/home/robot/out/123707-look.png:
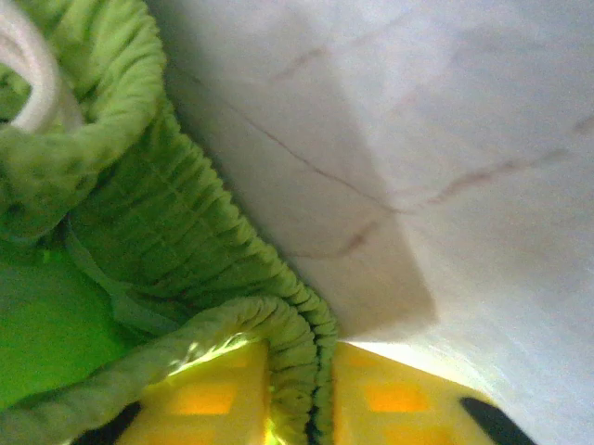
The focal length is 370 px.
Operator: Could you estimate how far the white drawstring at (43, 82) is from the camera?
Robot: 6.2 cm.
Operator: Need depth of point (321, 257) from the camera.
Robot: 7.4 cm.
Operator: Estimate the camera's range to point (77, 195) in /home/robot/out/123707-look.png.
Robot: 6.4 cm.
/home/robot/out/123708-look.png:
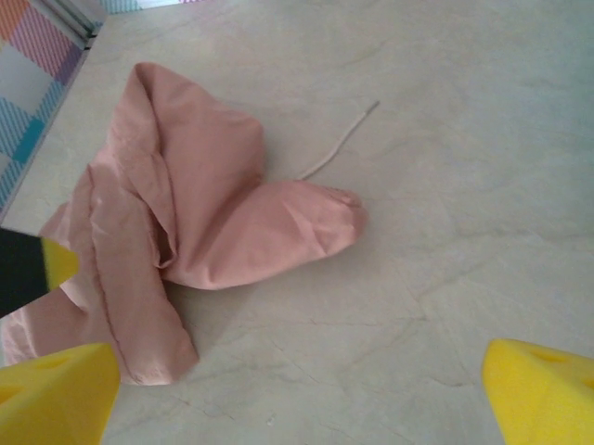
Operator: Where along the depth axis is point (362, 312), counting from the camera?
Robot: 32.4 cm.
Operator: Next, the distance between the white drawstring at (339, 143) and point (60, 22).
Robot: 64.3 cm.
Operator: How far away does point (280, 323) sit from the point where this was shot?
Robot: 34.7 cm.
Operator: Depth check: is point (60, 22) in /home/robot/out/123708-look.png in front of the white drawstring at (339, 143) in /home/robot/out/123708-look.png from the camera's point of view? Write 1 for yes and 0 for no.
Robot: 0
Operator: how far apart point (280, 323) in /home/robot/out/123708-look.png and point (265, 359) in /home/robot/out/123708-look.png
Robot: 3.6 cm.
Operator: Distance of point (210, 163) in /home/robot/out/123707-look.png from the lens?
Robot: 6.9 cm.
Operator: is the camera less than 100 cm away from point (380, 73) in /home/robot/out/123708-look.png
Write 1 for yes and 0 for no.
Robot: 1
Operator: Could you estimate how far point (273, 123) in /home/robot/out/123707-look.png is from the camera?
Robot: 6.1 cm.
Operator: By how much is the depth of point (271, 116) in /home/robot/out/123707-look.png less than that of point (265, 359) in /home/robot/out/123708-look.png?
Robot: 27.9 cm.
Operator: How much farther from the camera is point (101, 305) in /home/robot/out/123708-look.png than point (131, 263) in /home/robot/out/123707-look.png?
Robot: 27.0 cm.
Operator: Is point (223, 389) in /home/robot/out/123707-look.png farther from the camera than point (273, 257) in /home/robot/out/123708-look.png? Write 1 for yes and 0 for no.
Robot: 0
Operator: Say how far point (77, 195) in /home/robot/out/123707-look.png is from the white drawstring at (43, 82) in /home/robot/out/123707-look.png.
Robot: 2.0 cm.
